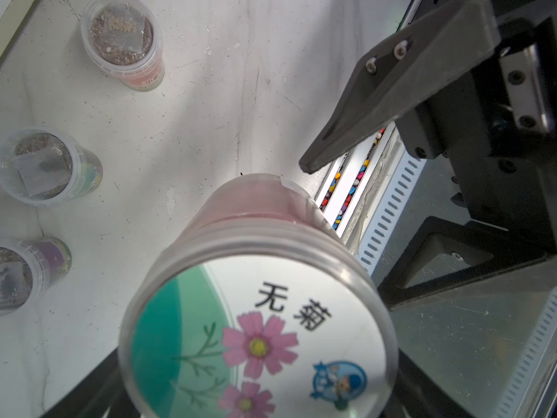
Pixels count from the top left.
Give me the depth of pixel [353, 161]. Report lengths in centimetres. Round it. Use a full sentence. Along the camera's viewing axis, pixel [353, 161] is 35 centimetres out.
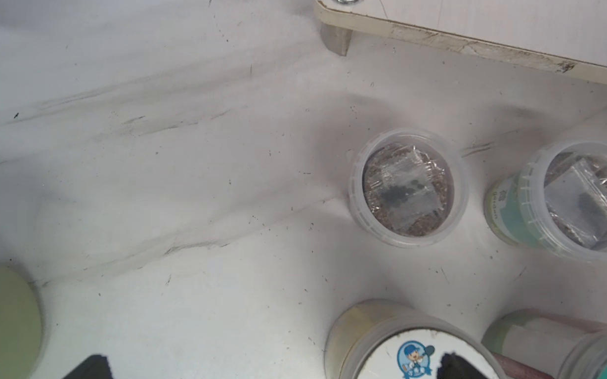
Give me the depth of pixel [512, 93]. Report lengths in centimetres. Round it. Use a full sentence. Along the camera's viewing axis, pixel [512, 93] is 29 centimetres out.
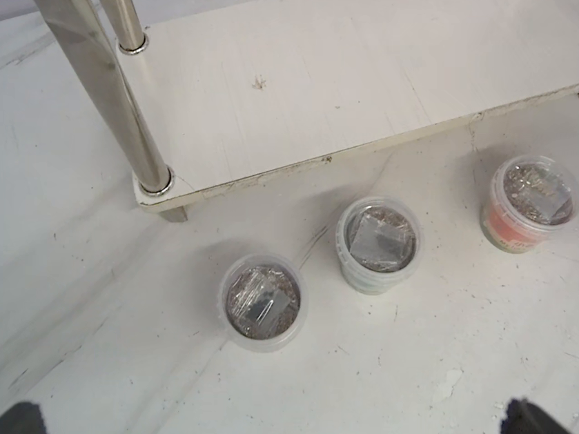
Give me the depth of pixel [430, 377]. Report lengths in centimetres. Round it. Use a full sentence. Along the camera's viewing axis, pixel [430, 377] is 40 centimetres out.
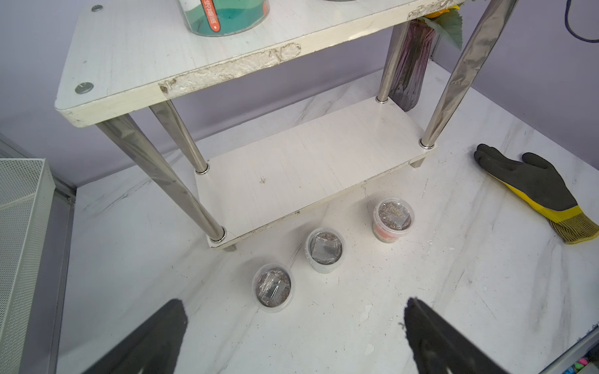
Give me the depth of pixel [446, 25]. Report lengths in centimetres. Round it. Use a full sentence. Along the camera's viewing axis, pixel [446, 25] is 41 centimetres out.
